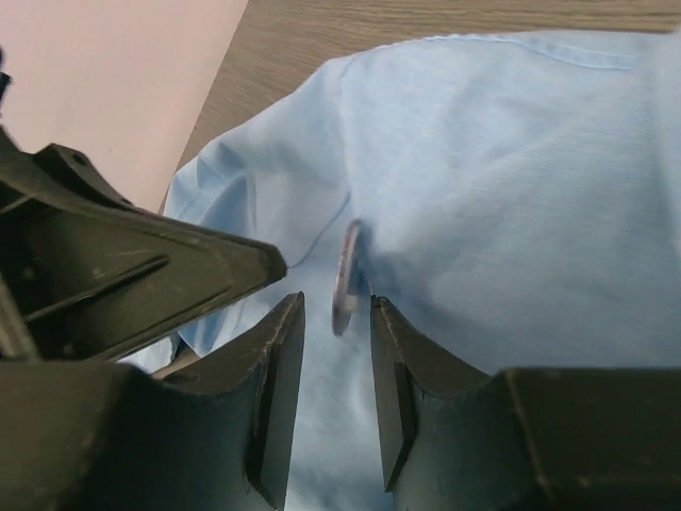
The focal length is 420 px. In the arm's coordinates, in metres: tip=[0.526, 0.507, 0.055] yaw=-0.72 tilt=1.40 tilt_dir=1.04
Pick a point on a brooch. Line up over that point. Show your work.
Brooch: at (345, 279)
Where the gripper would land: (348, 309)
Offset right in the picture ≈ 0.001 m
Offset up in the picture ≈ 0.011 m
Picture right, in the arm's axes = (cos(yaw), sin(yaw)) = (cos(-0.72), sin(-0.72)) = (0.752, -0.659)
Picture up, in the arm's axes = (-sin(yaw), cos(yaw)) = (0.659, 0.752)
Move = offset right · picture right + offset up · picture up = 0.001 · (0.752, -0.659) + 0.011 · (0.659, 0.752) = (0.008, 0.008) m
Goal = tip + move = (0.526, 0.507) + (0.008, 0.008) = (0.534, 0.515) m
Distance to move = √(0.008² + 0.008²) = 0.011 m
Lined up before moving (within 0.02 m)? 0.011 < 0.02, so yes
